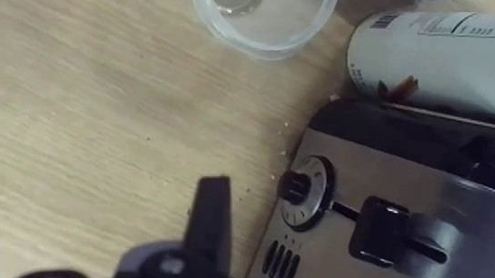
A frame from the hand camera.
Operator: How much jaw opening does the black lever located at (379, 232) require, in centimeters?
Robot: 2.9
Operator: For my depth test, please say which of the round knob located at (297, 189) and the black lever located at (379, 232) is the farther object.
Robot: round knob
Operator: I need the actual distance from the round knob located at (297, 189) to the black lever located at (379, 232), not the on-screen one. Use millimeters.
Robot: 93
